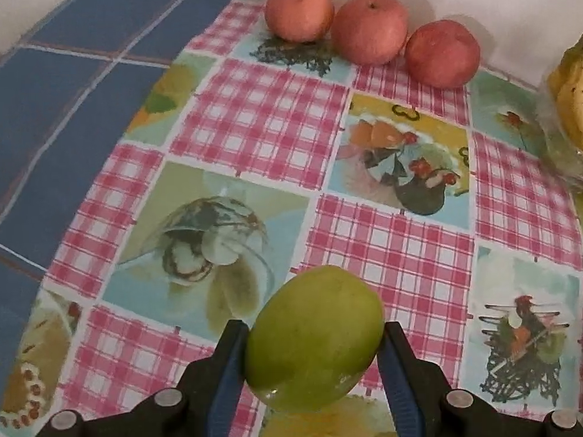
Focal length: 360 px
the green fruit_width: 0.03 m
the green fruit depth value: 0.09 m
